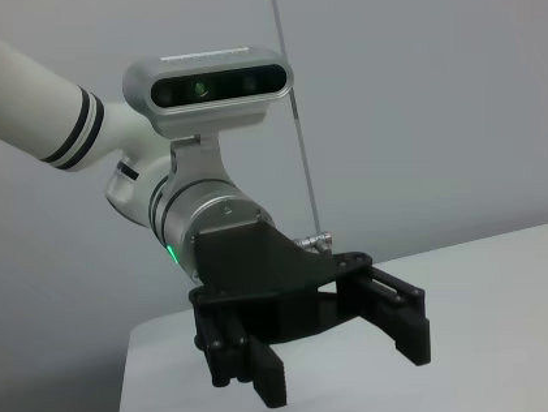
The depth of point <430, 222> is 892 millimeters.
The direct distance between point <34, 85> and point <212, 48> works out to 326 millimeters.
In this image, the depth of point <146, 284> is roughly 866 millimeters.
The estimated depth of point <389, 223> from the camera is 889 millimeters.
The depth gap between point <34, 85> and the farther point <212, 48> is 300 millimeters.
